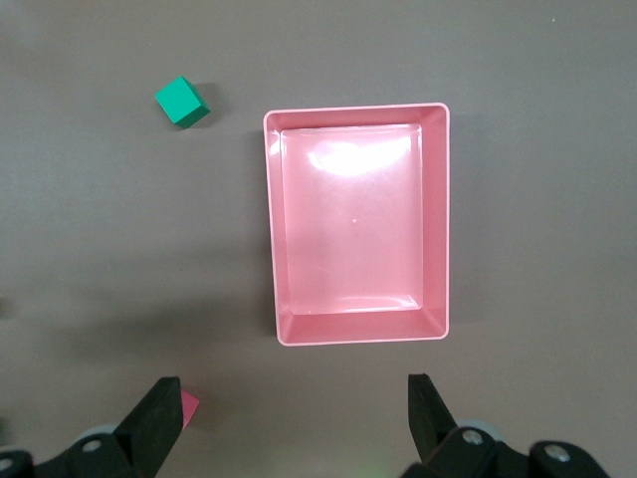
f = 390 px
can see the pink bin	yes
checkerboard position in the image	checkerboard not visible
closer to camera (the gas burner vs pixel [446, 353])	not in the image
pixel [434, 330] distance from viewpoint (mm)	562
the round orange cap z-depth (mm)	round orange cap not found
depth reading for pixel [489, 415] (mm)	666
